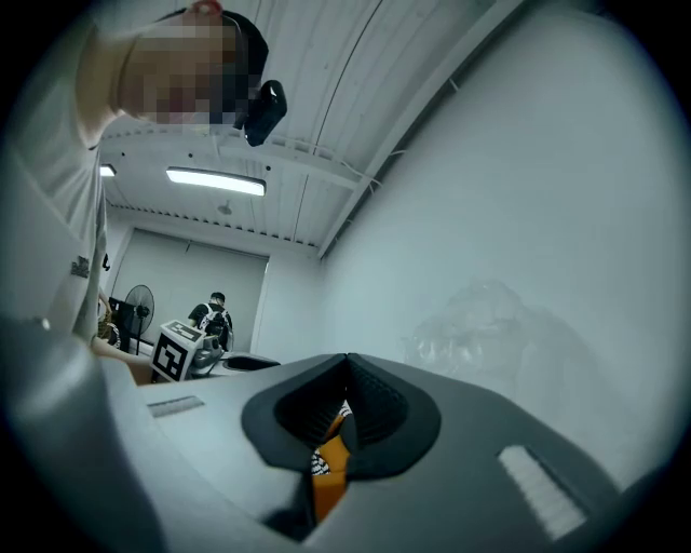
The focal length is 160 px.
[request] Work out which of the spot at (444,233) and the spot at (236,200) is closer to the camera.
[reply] The spot at (444,233).
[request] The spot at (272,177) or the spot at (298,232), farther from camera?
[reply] The spot at (298,232).
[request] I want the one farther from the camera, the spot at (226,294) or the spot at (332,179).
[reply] The spot at (226,294).
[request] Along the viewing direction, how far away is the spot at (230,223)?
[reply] 2.55 m.
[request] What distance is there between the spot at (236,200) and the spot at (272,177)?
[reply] 0.82 m.
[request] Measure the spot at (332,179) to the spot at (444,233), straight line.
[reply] 1.25 m.
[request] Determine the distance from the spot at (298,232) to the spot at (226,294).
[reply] 1.80 m.
